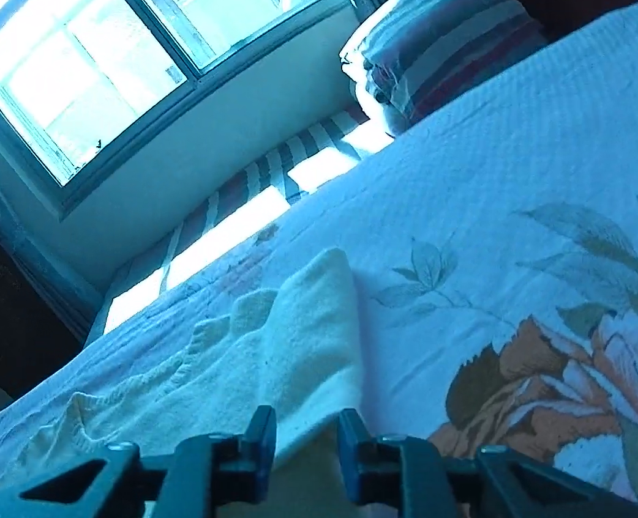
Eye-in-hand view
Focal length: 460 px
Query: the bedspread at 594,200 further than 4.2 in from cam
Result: Yes.
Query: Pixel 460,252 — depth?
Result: 24 cm.
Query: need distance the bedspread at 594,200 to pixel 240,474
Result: 21 cm.
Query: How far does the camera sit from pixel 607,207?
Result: 19 cm.
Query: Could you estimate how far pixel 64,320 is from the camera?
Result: 191 cm.
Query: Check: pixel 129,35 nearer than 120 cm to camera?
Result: No.
